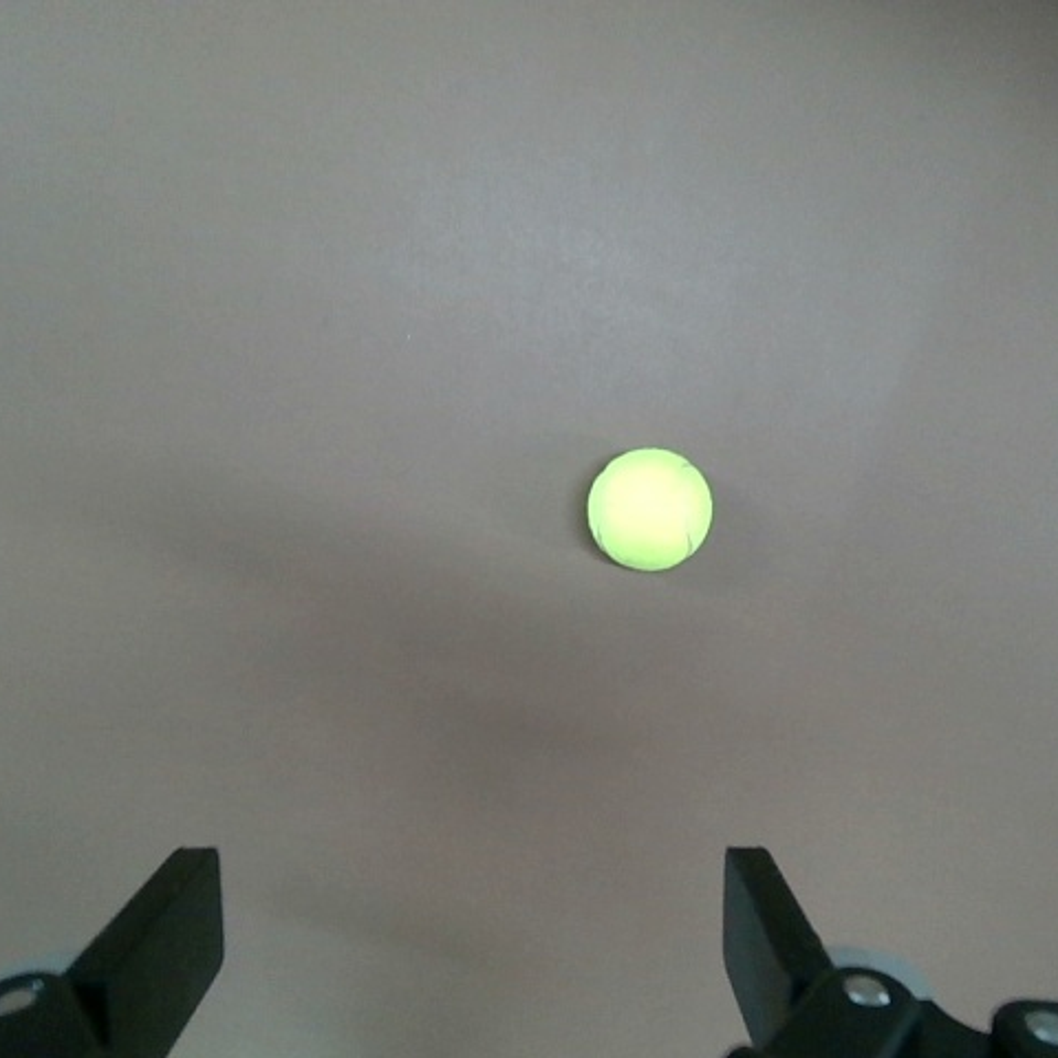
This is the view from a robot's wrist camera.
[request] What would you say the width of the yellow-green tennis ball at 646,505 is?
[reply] Maybe 64 millimetres.
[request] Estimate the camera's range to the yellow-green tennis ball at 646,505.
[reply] That's 443 millimetres.
